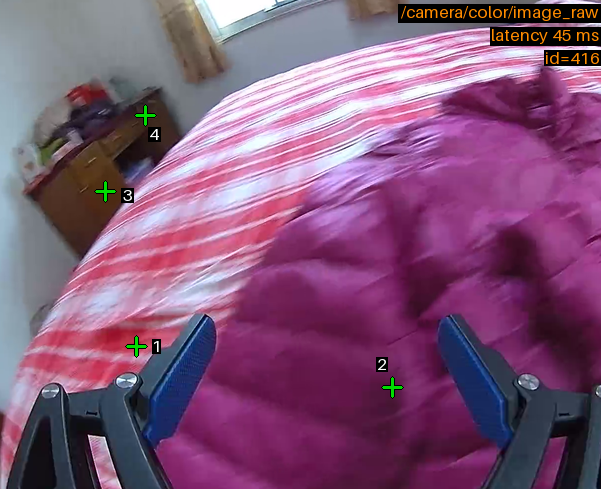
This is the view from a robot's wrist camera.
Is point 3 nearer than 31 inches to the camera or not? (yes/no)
No
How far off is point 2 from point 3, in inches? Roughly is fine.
71 inches
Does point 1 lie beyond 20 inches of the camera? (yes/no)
No
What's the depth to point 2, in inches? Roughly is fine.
5 inches
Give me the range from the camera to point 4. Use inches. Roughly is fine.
72 inches
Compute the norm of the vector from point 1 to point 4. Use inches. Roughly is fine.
83 inches
